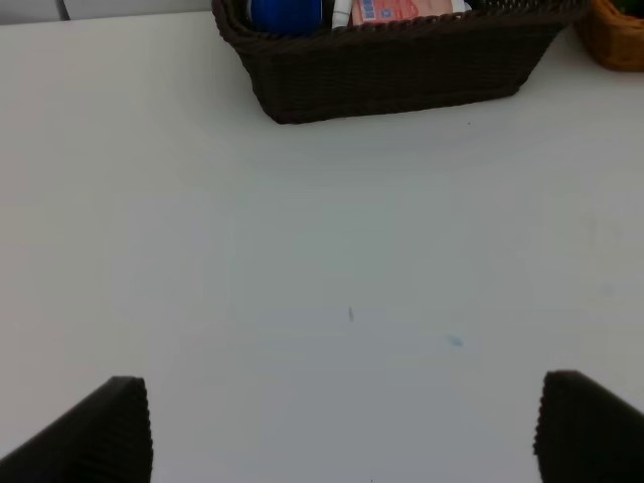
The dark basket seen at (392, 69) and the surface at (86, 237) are 26.0cm apart.
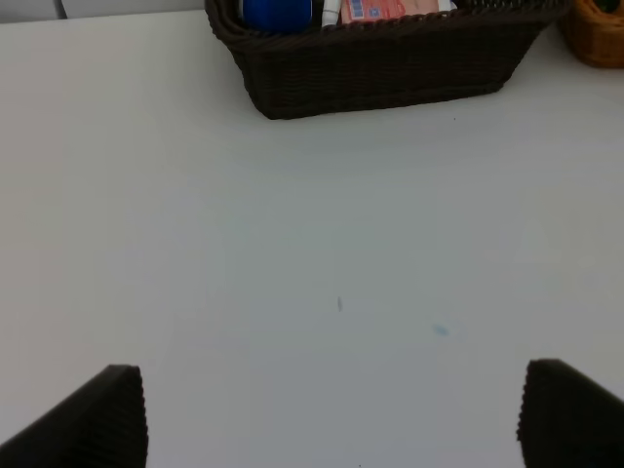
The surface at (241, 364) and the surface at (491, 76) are 32.5cm apart.
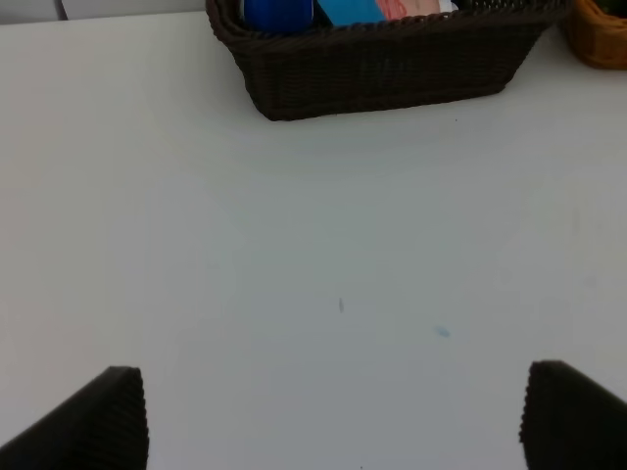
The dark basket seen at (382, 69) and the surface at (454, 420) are 27.2cm apart.
